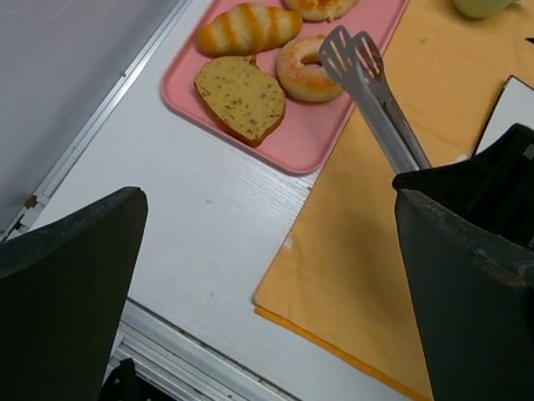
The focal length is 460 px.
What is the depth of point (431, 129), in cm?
57.8
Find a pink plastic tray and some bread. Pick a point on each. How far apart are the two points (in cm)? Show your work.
Pink plastic tray: at (298, 148), depth ≈ 55.9 cm
Bread: at (242, 96), depth ≈ 54.4 cm
Gap in the image plane ≈ 8.9 cm
Depth gap = 55.9 - 54.4 = 1.5 cm
Distance = √(gap in the image plane² + depth gap²) = √(8.9² + 1.5²) = 9.0 cm
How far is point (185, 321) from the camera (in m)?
0.50
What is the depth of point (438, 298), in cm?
11.1
